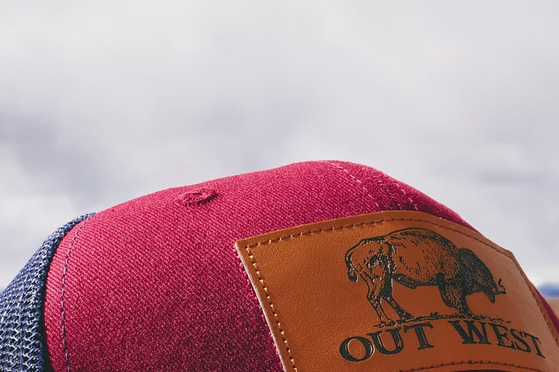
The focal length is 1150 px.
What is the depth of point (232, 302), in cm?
27.8
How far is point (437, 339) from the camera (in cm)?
28.0
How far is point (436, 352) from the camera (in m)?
0.278
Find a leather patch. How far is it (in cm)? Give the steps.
Pixel: (398, 306)
Edge pixels: (254, 284), (557, 334)
Size in pixels = sqrt((557 - 254)^2 + (334 - 284)^2) = 307 px
Physical size ≈ 7.6 cm
Depth = focal length * physical size / size in pixels = 1150 * 7.6 / 307 = 28.5 cm
